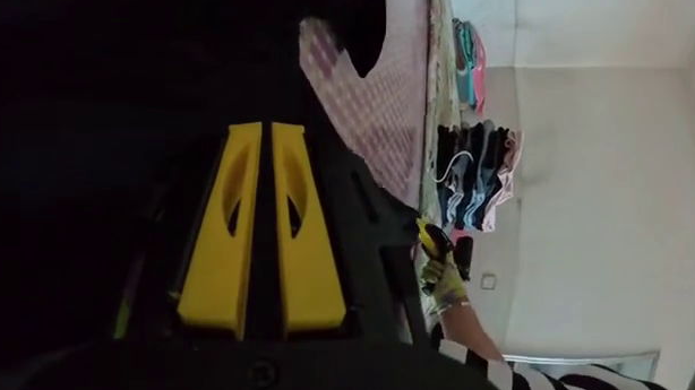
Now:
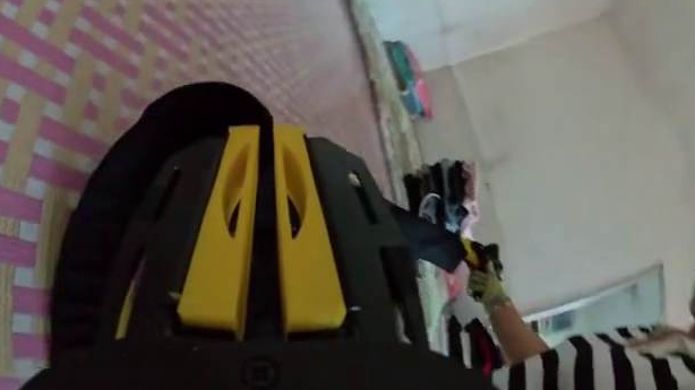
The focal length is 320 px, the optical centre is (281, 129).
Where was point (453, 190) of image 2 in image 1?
[491, 155]
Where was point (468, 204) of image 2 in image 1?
[503, 174]
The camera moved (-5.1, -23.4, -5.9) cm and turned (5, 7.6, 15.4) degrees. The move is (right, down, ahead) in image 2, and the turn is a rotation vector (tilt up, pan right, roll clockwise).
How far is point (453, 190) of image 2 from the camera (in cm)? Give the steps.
In image 1: (491, 155)
Lens distortion: too large to triangulate
Depth by eye ≈ 111.7 cm
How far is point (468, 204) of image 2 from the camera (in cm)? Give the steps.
In image 1: (503, 174)
Lens distortion: too large to triangulate
Depth by eye ≈ 108.5 cm
